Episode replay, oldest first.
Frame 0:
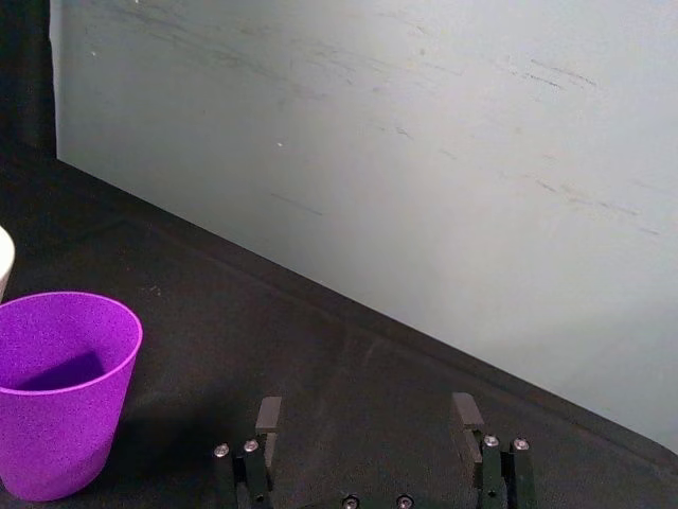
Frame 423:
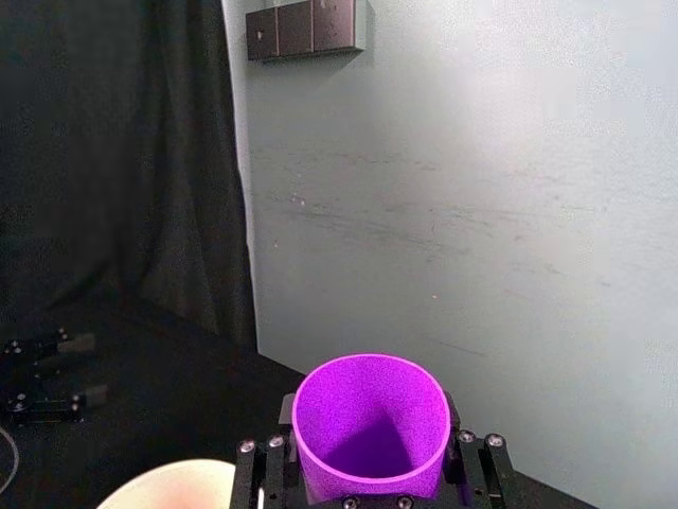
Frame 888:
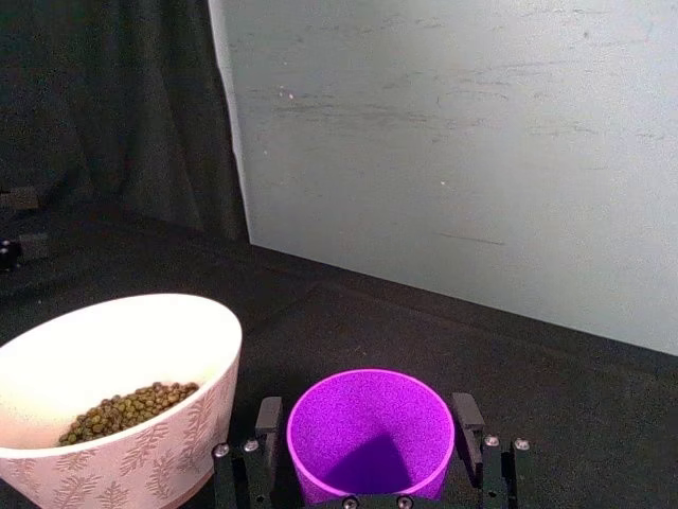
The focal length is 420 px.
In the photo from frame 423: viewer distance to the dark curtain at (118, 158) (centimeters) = 82
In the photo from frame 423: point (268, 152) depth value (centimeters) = 93
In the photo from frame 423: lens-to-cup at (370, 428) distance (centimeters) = 17
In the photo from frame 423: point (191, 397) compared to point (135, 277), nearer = point (191, 397)
